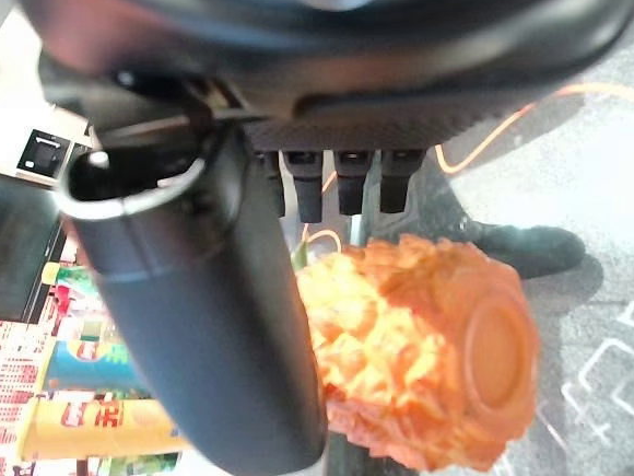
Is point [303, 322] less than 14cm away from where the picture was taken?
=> Yes.
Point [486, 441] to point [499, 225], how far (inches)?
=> Approximately 4.6in.
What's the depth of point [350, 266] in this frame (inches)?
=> It's 5.2in away.
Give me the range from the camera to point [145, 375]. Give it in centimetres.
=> Roughly 6.4cm from the viewpoint.
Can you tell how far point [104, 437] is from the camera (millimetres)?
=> Around 378mm.
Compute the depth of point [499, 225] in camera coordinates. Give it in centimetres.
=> The camera is 18.9cm from point [499, 225].
